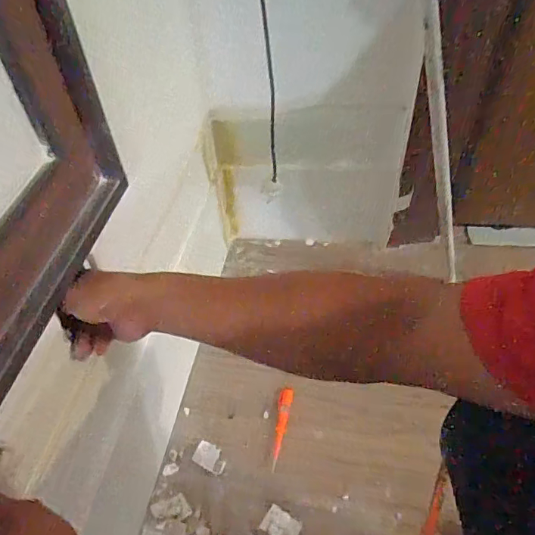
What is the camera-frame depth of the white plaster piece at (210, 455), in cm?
70.6
